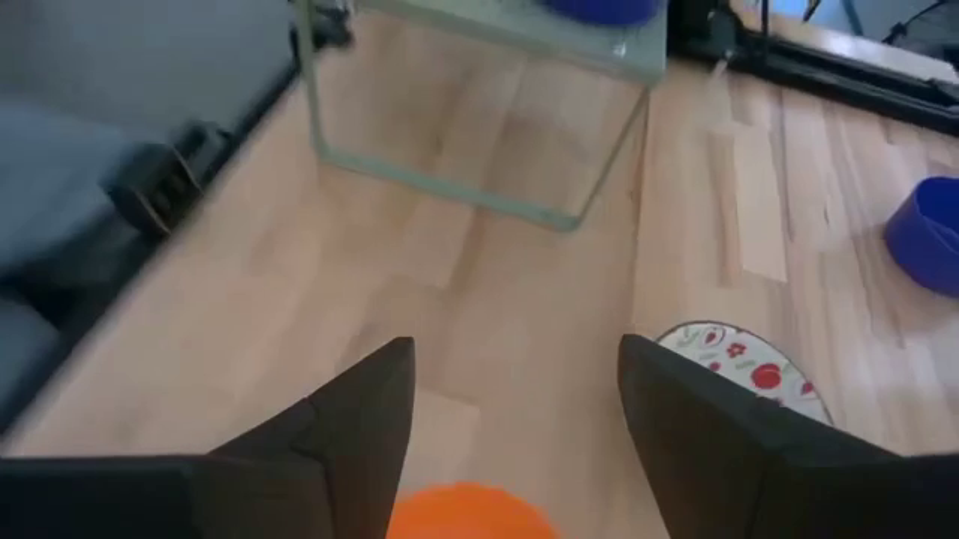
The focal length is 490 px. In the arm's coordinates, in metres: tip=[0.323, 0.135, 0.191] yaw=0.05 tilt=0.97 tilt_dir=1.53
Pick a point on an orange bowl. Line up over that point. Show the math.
Orange bowl: at (472, 514)
Where the gripper would land: (452, 496)
Error right in the picture ≈ 0.013 m
Error up in the picture ≈ -0.006 m
Picture right, in the arm's axes = (cos(yaw), sin(yaw)) = (cos(0.05), sin(0.05)) = (0.999, 0.050)
Picture up, in the arm's axes = (-sin(yaw), cos(yaw)) = (-0.050, 0.999)
Move = error right × picture right + error up × picture up = 0.013 × (0.999, 0.050) + (-0.006) × (-0.050, 0.999) = (0.013, -0.005) m
New position = tip + move = (0.323, 0.135) + (0.013, -0.005) = (0.336, 0.130) m
Length of the move = √(0.013² + (-0.005)²) = 0.014 m
Lined up already (within 0.02 m)? 0.014 < 0.02, so yes
